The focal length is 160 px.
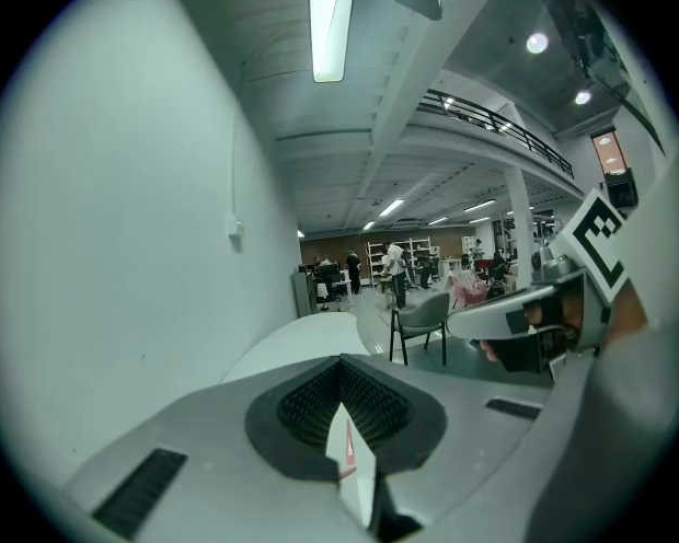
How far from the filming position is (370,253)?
4897mm

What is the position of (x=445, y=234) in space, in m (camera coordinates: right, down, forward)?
(3.328, -1.167, 4.676)

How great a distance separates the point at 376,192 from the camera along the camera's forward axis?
353.1 centimetres

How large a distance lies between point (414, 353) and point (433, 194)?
3.85m

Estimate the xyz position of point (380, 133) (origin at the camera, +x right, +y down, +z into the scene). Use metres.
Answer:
(0.420, -1.417, 1.387)

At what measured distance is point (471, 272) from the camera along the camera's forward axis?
321.4 cm

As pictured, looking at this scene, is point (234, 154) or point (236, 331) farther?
point (234, 154)

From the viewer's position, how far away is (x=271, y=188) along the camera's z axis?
4.319 ft

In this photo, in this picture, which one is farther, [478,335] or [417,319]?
[417,319]

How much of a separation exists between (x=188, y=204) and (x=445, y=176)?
4.06 metres

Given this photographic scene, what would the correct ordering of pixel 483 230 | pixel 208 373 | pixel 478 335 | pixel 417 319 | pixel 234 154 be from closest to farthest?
pixel 478 335 < pixel 208 373 < pixel 234 154 < pixel 417 319 < pixel 483 230

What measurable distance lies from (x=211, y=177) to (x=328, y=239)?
4.38 meters

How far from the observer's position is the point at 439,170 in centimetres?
260.3

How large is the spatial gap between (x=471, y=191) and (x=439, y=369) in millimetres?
4588

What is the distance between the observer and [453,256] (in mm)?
4717

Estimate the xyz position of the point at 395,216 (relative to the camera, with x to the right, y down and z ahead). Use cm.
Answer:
(162.1, -159.7, 452.3)

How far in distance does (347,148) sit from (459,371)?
256.2cm

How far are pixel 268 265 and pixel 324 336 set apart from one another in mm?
661

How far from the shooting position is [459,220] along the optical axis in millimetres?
4571

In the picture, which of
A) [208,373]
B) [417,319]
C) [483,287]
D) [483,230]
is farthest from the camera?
[483,230]

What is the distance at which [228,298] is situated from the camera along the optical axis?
1.984 feet

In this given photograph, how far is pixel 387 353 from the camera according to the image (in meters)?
1.81

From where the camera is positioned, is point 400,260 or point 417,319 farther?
point 400,260
